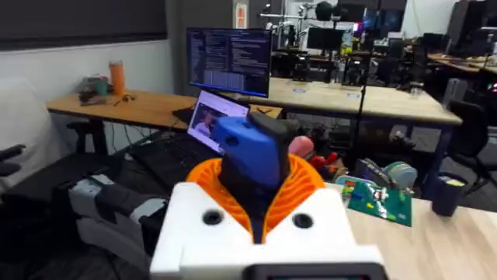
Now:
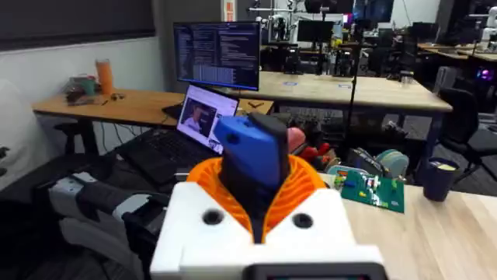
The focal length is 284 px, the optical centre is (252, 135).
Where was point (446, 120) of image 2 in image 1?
[456, 133]
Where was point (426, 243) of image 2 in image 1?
[433, 257]
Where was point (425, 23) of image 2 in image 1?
[436, 34]
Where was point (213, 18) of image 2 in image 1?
[225, 24]
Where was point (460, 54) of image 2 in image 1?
[471, 67]
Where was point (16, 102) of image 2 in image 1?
[32, 100]
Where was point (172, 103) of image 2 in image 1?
[182, 107]
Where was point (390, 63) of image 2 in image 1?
[399, 73]
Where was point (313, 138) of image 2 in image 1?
[320, 145]
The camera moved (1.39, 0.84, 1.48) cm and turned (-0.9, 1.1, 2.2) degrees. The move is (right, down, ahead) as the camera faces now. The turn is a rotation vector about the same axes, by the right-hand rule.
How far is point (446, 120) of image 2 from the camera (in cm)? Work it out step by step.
In image 1: (456, 133)
Lens distortion: small
Corrected for the turn = (456, 133) rotated by (0.9, -1.1, -2.2) degrees = (448, 121)
Shift in x = 448 - 446 = 2 px, too small to triangulate
Depth ~ 203.9 cm
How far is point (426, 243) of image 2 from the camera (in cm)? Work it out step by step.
In image 1: (433, 257)
Lens distortion: small
Corrected for the turn = (433, 257) rotated by (0.9, -1.1, -2.2) degrees = (429, 244)
Shift in x = 429 - 426 = 3 px, too small to triangulate
Depth ~ 62.1 cm
